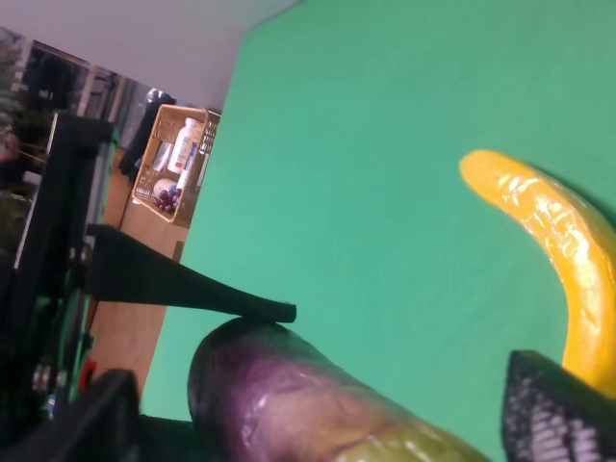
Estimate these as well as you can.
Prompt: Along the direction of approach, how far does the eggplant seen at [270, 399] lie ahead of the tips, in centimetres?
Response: Roughly 1.1 cm.

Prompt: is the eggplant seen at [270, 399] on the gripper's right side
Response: Nope.

